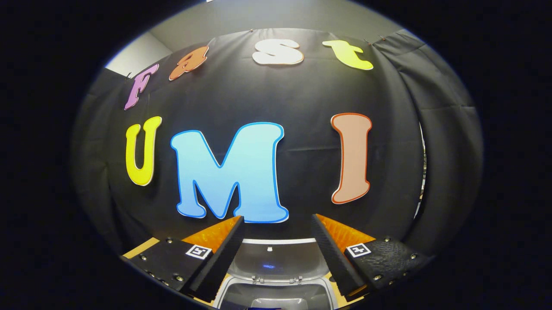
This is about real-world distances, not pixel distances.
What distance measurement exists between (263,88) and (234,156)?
23.8 centimetres

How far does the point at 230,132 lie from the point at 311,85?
281mm

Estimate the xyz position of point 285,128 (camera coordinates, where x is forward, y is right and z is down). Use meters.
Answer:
(0.337, 0.023, -0.085)

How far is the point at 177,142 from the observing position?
341 millimetres

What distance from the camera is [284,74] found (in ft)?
1.164

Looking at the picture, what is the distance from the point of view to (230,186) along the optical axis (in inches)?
12.84

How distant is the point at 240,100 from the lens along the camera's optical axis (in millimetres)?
348

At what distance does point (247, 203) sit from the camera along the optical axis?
1.062ft

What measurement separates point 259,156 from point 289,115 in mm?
144

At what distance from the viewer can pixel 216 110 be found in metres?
0.348

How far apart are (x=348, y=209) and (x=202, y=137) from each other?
484mm

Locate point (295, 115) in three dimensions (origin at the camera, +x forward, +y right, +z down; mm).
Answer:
(341, 49, -128)

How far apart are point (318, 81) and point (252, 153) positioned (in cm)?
32.0

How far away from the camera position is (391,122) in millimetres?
344

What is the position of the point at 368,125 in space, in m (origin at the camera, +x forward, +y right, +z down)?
(0.341, 0.283, -0.115)

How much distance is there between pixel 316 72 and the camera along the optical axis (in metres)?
0.355

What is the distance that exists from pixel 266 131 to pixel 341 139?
7.89 inches

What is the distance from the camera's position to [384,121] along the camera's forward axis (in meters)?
0.345
